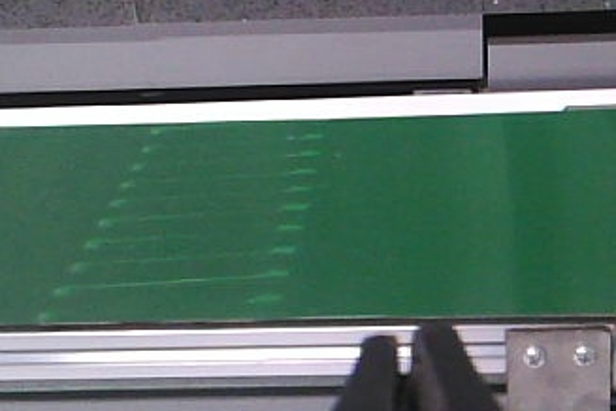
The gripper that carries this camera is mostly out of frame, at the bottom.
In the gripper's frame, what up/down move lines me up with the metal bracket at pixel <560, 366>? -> 10.0 centimetres down
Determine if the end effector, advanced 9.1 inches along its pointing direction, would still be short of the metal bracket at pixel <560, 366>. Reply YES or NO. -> NO
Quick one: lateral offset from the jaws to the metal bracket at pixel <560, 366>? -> 4.7 centimetres right
